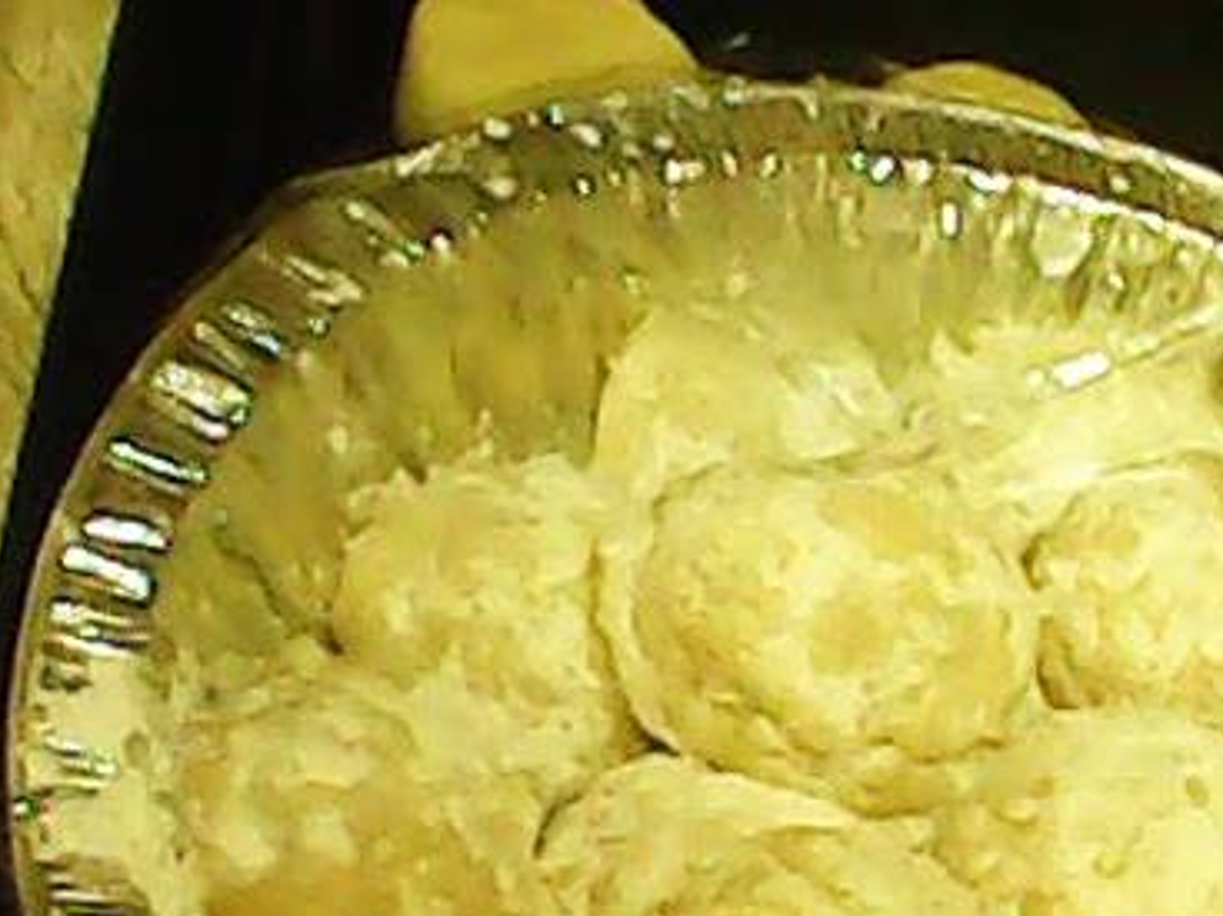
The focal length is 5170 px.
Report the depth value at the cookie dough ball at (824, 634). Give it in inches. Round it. It's roughly 23 in from the lens.
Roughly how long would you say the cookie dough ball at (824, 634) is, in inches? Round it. 2 in.
